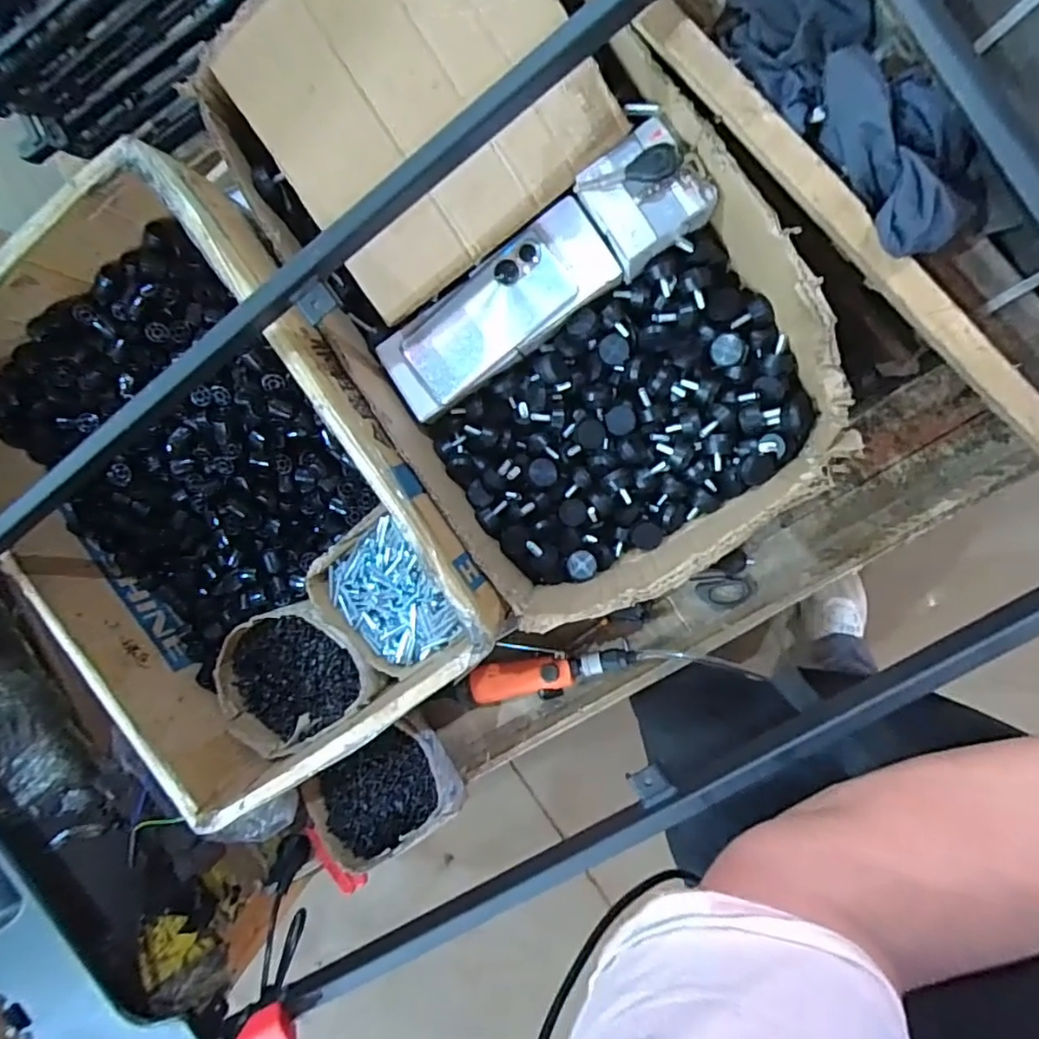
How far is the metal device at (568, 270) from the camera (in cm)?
54.2
